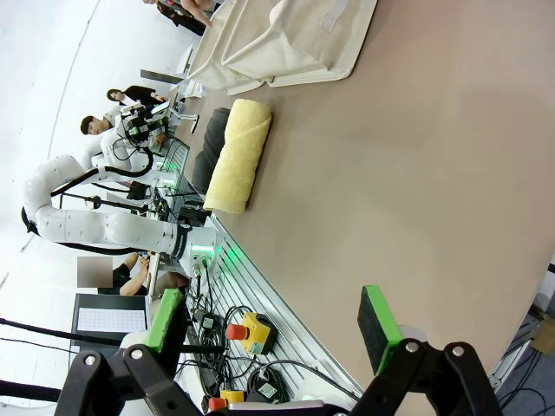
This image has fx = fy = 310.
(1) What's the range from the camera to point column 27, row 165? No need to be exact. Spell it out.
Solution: thirteen feet
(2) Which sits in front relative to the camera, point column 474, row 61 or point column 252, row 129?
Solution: point column 474, row 61
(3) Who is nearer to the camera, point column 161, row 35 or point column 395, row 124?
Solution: point column 395, row 124
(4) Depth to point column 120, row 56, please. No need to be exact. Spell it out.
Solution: fourteen feet
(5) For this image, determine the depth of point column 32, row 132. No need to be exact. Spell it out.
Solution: thirteen feet
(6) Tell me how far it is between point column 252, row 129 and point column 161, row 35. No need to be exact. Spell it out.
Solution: seventeen feet
